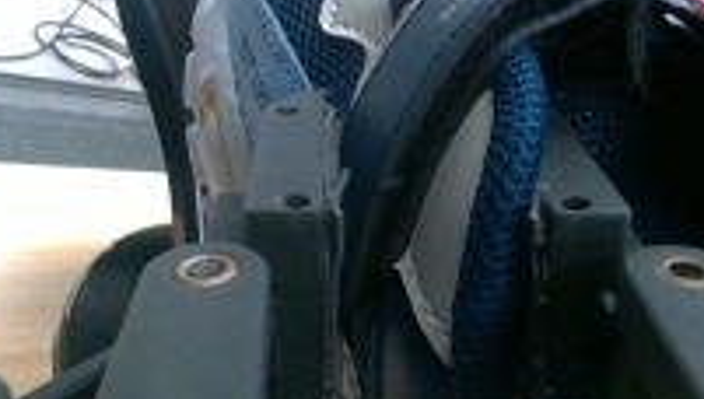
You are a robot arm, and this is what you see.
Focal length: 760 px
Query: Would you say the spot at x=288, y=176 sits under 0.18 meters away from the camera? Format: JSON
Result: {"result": true}
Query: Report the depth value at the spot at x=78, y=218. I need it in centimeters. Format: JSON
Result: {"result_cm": 50.7}
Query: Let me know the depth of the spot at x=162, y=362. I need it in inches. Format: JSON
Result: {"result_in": 2.5}
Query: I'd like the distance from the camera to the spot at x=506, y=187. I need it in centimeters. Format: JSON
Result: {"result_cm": 8.5}
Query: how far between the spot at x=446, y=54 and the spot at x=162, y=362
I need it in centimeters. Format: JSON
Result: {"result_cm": 4.7}
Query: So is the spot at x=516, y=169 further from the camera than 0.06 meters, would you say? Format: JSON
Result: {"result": true}
